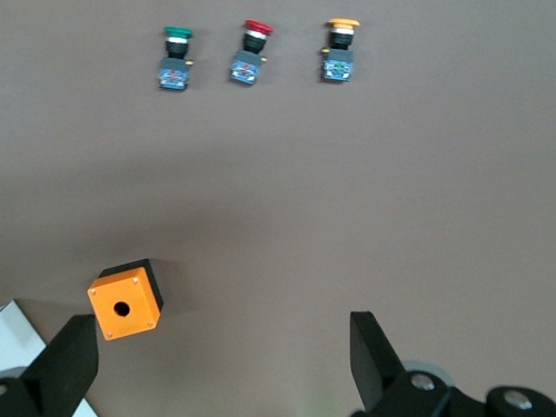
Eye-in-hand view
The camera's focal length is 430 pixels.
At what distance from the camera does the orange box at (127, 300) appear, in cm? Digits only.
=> 57.3
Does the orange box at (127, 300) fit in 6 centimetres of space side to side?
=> No.
